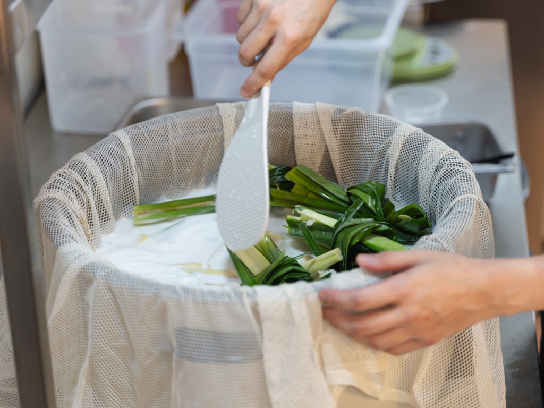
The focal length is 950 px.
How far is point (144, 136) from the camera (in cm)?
114.4
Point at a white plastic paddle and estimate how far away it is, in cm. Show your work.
Pixel: (246, 177)
Endpoints: (236, 249), (264, 84)
Span in the image = sqrt((264 - 236)**2 + (249 - 84)**2) = 167 px
Actual span ~ 17.6 cm
Depth = focal length * actual span / span in the image = 950 * 17.6 / 167 = 100.1 cm
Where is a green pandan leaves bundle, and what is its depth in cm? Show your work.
Pixel: (312, 223)
Endpoints: (135, 223), (429, 223)
Span in the image = 429 - 135 = 294 px
Actual span ~ 33.6 cm
Depth = focal length * actual span / span in the image = 950 * 33.6 / 294 = 108.6 cm
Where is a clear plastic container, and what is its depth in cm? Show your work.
Pixel: (416, 103)
Endpoints: (385, 102), (447, 103)
Span in the image = sqrt((447 - 385)**2 + (103 - 102)**2) = 62 px
Actual span ~ 10.8 cm
Depth = focal length * actual span / span in the image = 950 * 10.8 / 62 = 165.5 cm
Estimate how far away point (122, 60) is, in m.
1.555
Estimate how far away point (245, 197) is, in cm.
99.0
